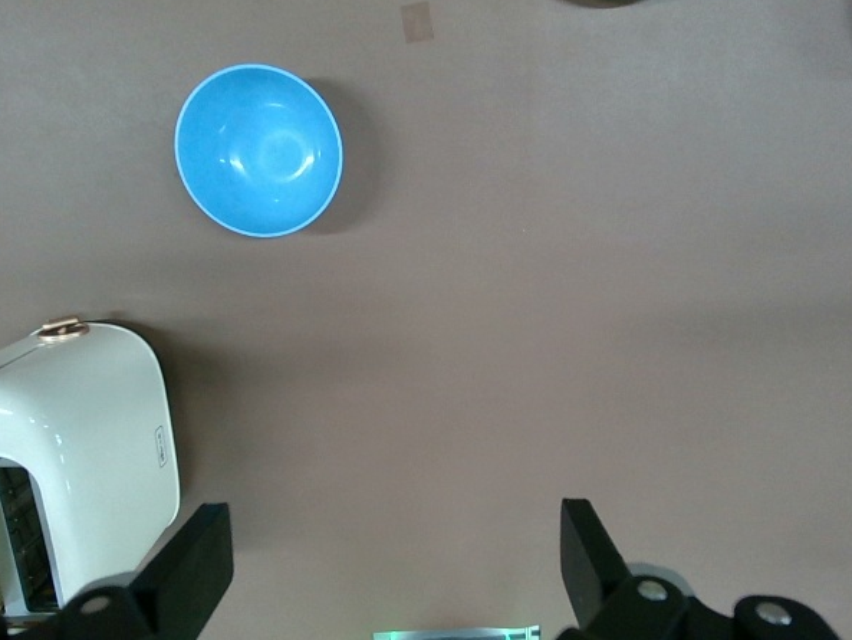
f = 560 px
Do the gripper's fingertips sit more than 0.64 m away from the toaster at pixel column 73, row 460, measured in a straight line?
[A] Yes
[B] No
[B]
which way would the blue bowl at pixel column 259, row 147 have to go, left or right, to be in the middle of the frame horizontally?
[A] left
[B] right
[B]
Would 0.2 m of travel straight ahead put the fingertips further forward than the blue bowl at pixel column 259, row 147?
[A] No
[B] Yes
[A]
If the gripper has to get closer to the blue bowl at pixel column 259, row 147, which way should it move vertically in the image, down or up?
[A] down
[B] up
[B]
